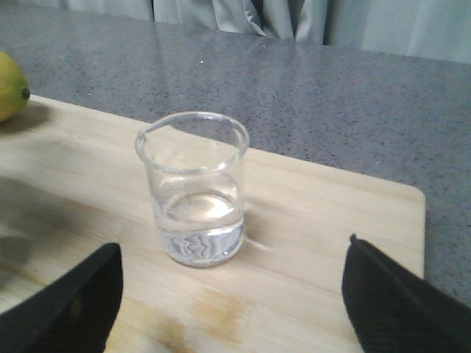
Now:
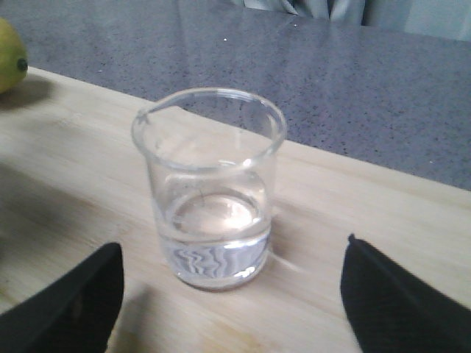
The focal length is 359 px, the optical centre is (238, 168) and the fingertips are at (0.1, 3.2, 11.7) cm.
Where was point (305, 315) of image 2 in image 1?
[273, 280]
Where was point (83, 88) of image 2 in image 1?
[78, 111]
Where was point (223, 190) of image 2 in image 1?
[205, 191]
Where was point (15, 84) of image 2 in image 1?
[19, 111]
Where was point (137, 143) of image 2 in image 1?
[140, 155]
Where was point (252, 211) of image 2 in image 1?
[228, 204]
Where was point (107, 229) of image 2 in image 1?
[112, 227]
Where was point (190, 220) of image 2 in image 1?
[182, 212]
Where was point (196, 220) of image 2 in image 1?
[185, 213]
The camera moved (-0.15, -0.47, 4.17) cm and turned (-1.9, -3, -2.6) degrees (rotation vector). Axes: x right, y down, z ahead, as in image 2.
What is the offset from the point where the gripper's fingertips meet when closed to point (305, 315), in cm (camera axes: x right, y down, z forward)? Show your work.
Same point in image 1: (273, 280)
Lens distortion: small
Without the rotation = (273, 280) rotated by (1.9, 3, 2.6) degrees = (287, 270)
Disparity in y = 270 − 315 = -45 px
Pixels from centre = 270 − 168 = 102 px
Depth = (focal length × move down − pixels from centre × move ahead) ÷ disparity = (359 × (-0.47) − 102 × 4.17) ÷ (-45) = (-168.73 − 425.34) ÷ (-45) = -594.07 ÷ (-45) = 13.2 cm
Right of the camera = (x − centre x) × depth ÷ focal length = (305 − 238) × 13.2 ÷ 359 = 2.5 cm
Down from the camera = (y − centre y) × depth ÷ focal length = (315 − 168) × 13.2 ÷ 359 = 5.4 cm
Offset = (right, down, depth) − fingertips = (2.5, 5.4, 13.2) − (0.1, 3.2, 11.7) = (2.4, 2.2, 1.5) cm
Between the fingers? no
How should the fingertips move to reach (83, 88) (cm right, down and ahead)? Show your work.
Same point in image 1: (78, 111)
Lens distortion: small
Without the rotation = (78, 111) rotated by (1.9, 3, 2.6) degrees = (102, 93)
Disparity in x = 102 − 83 = 19 px
Pixels from centre = 102 − 238 = -136 px
Depth = (focal length × move right − pixels from centre × move ahead) ÷ disparity = (359 × (-0.15) − (-136) × 4.17) ÷ 19 = (-53.85 − (-567.12)) ÷ 19 = 513.27 ÷ 19 = 27.0 cm
Right of the camera ≈ -11.5 cm
Down from the camera ≈ -5.9 cm
Offset = (right, down, depth) − fingertips = (-11.5, -5.9, 27.0) − (0.1, 3.2, 11.7) = (-11.6, -9.1, 15.3) cm
Between the fingers? no
